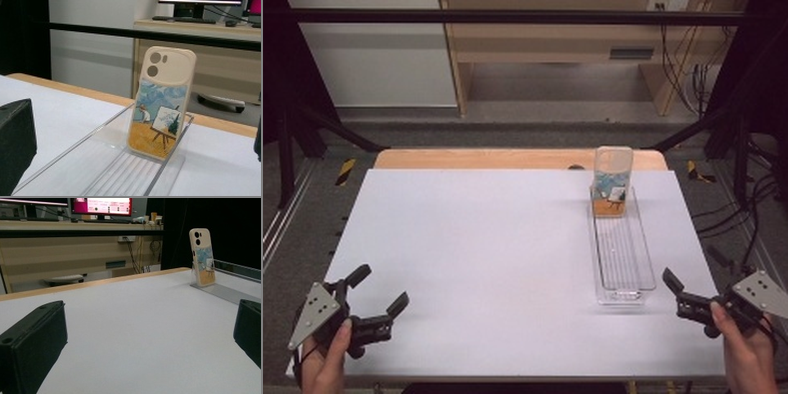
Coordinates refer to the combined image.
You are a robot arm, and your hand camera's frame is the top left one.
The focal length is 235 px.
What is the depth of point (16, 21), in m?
1.611
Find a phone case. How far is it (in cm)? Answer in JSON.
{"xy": [161, 103], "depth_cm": 35.2}
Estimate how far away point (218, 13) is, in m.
2.005
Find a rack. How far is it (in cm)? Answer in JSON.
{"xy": [111, 190], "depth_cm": 29.0}
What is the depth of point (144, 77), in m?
0.369
